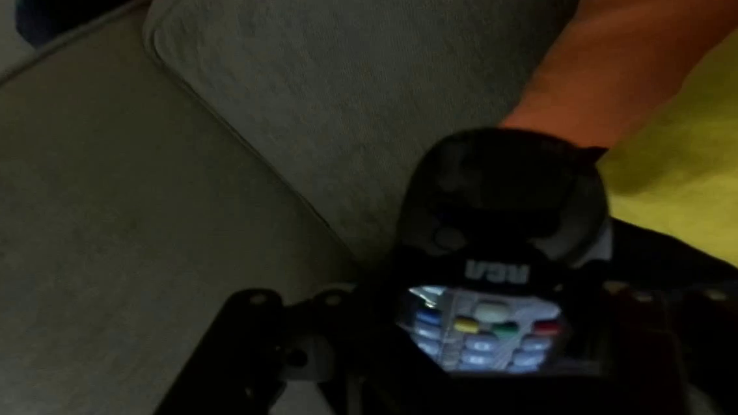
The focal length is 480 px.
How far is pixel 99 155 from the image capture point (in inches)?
17.13

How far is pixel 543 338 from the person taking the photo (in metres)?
0.128

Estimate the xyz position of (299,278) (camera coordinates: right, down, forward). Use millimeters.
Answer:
(-82, 83, 558)

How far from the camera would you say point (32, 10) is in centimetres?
80.6

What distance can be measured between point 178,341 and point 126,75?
264 millimetres

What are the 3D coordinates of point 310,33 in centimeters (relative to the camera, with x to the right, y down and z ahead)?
(-5.4, -16.2, 44.3)

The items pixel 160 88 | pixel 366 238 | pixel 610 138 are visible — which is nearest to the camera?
pixel 610 138

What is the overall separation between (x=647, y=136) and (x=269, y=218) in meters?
0.398

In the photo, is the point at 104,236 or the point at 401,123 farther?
the point at 401,123

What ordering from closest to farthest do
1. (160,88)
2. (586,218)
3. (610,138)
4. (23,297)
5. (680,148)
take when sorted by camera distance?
(586,218) → (680,148) → (610,138) → (23,297) → (160,88)

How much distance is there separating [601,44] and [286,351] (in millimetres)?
300

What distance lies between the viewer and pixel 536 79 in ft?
1.155

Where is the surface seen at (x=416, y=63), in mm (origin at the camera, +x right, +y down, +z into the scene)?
(44, -134, 443)

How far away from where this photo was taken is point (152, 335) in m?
0.439

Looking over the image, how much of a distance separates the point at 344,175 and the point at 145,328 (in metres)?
0.252

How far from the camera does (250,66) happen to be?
47.5 cm

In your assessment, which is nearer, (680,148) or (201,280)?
(680,148)

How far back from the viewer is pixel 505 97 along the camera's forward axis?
0.447 metres

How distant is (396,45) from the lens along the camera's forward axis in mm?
437

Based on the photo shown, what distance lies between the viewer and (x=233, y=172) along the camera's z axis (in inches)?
20.67

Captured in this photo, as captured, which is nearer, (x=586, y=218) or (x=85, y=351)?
(x=586, y=218)

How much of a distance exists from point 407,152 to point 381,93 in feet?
0.231

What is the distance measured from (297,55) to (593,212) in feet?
1.274
